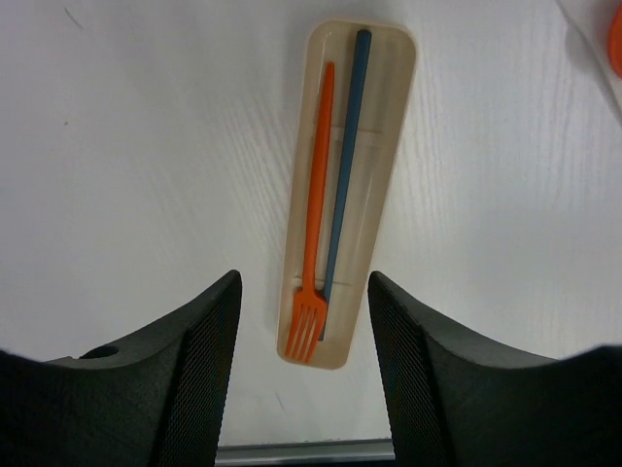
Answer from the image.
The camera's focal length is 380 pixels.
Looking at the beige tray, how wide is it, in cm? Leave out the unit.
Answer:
5.2
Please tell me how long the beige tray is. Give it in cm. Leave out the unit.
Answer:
20.9
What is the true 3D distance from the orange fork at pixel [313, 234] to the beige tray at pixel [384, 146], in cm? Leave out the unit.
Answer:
6.2
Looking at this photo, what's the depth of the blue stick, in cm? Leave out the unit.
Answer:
20.2
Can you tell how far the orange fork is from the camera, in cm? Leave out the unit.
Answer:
21.8
